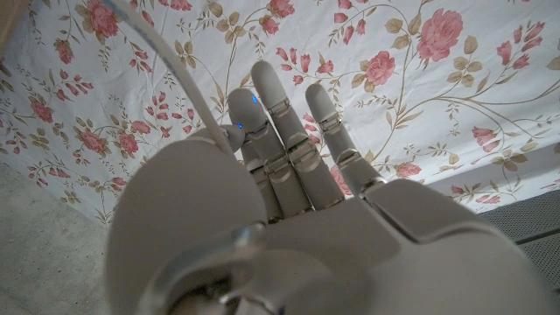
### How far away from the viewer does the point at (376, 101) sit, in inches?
around 14.2 in

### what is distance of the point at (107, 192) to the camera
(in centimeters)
around 59.1 cm

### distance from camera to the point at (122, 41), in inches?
around 14.9 in

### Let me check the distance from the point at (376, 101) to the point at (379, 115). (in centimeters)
around 2.6 cm

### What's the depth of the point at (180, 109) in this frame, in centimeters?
around 43.0 cm

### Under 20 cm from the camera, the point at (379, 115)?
no

